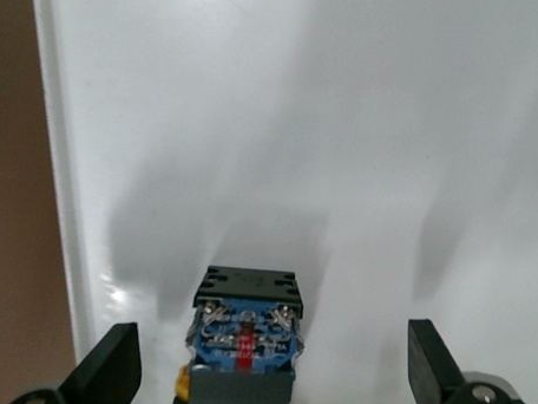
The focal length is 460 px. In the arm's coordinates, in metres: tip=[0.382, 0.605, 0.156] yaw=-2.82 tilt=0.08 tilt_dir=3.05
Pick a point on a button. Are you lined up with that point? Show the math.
Button: pixel (244, 337)
Going straight down, the gripper lands at: (273, 328)
Offset right in the image ~ -0.009 m
Offset up in the image ~ 0.006 m
Image right, in the arm's axes = (cos(yaw), sin(yaw)) = (cos(-2.82), sin(-2.82)) = (-0.949, -0.316)
Image up, in the arm's axes = (-sin(yaw), cos(yaw)) = (0.316, -0.949)
Move = offset right * image right + offset up * image up = -0.009 * (-0.949, -0.316) + 0.006 * (0.316, -0.949) = (0.010, -0.003) m
Goal = tip + move = (0.382, 0.605) + (0.010, -0.003) = (0.392, 0.602) m
Length of the move = sqrt(0.010**2 + (-0.003)**2) = 0.010 m
Lined up (within 0.02 m)? 0.010 < 0.02, so yes
